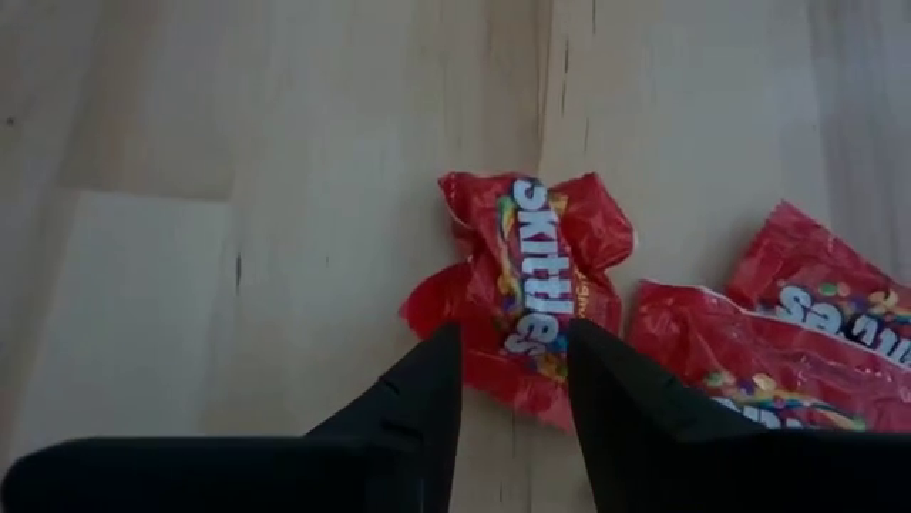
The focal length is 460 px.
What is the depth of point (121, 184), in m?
0.131
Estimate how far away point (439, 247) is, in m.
0.141
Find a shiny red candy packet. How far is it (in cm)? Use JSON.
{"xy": [543, 235], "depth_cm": 12.5}
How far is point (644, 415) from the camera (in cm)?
6.4
